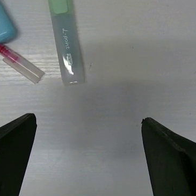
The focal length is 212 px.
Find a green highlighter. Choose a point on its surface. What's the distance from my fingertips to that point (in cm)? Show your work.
Where the fingertips would meet: at (87, 120), depth ≈ 14.9 cm
Green highlighter: at (64, 25), depth ≈ 22.0 cm
Forward = object depth − fingertip depth = 22.0 − 14.9 = 7.1 cm
Right of the fingertips ≈ -2.7 cm
Down from the fingertips ≈ -9.1 cm
Distance = √(forward² + right² + down²) = √(7.1² + (-2.7)² + (-9.1)²) = 11.9 cm
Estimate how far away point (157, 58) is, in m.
0.235
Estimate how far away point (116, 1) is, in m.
0.224
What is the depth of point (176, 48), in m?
0.235
